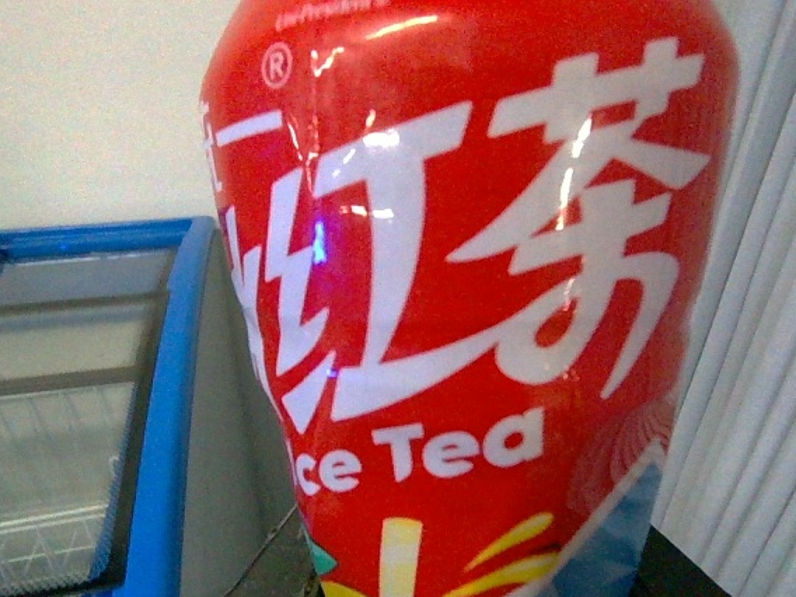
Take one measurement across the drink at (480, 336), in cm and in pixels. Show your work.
True size ≈ 5.1 cm
Opposite edges: (248, 336), (685, 336)
Size in pixels = 685 - 248 = 437 px
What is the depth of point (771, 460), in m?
0.475
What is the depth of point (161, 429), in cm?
39.5
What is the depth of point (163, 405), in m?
0.422
